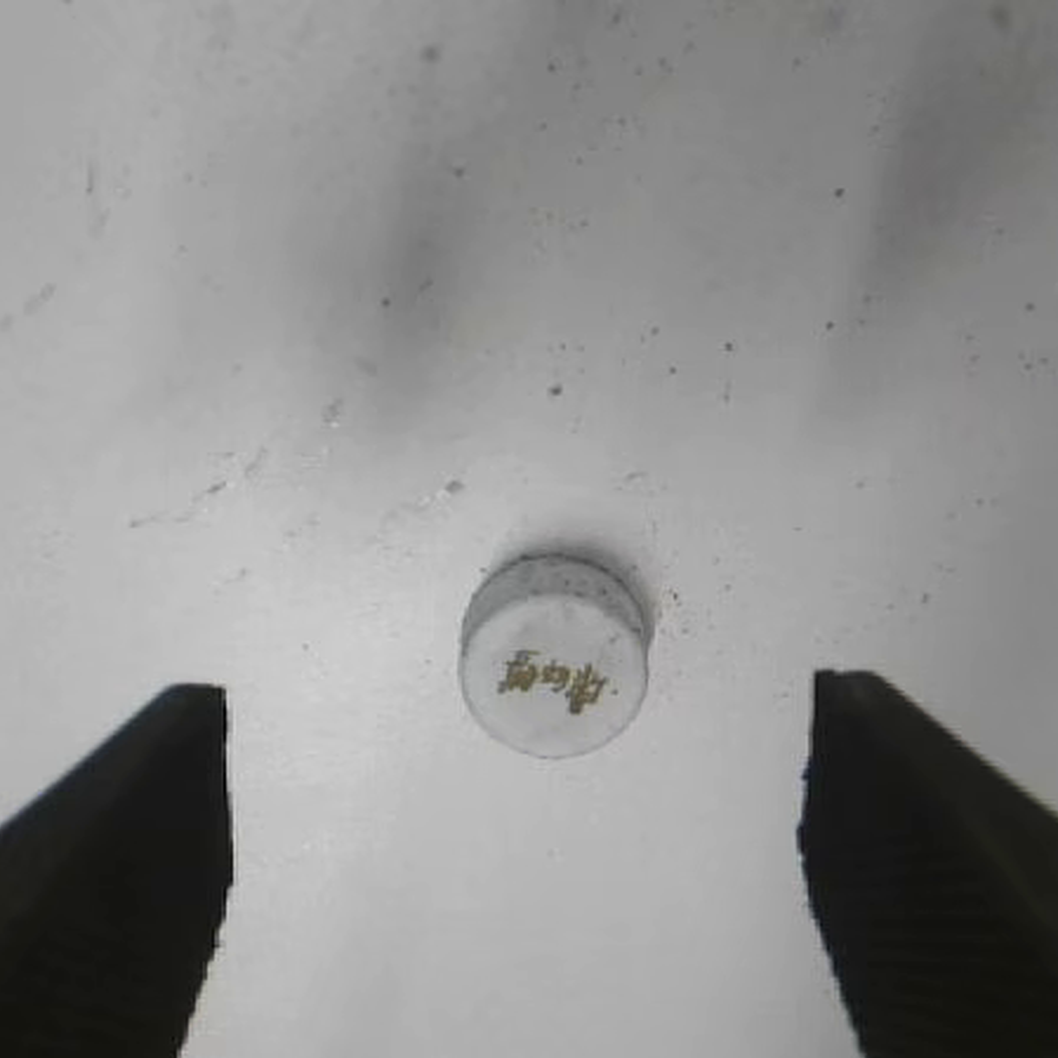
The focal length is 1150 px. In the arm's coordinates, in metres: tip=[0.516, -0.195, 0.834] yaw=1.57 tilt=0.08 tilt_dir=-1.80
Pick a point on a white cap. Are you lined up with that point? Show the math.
White cap: at (557, 635)
Spot straight below the gripper: (541, 566)
Gap right in the picture ≈ 0.003 m
Gap up in the picture ≈ -0.008 m
Picture right, in the arm's axes = (cos(yaw), sin(yaw)) = (cos(1.57), sin(1.57)) = (0.001, 1.000)
Picture up, in the arm's axes = (-sin(yaw), cos(yaw)) = (-1.000, 0.001)
Move = gap right × picture right + gap up × picture up = 0.003 × (0.001, 1.000) + (-0.008) × (-1.000, 0.001) = (0.008, 0.003) m
Target = tip + move = (0.516, -0.195) + (0.008, 0.003) = (0.524, -0.192) m
Distance to move = √(0.008² + 0.003²) = 0.009 m
Lined up (within 0.02 m)? 0.009 < 0.02, so yes
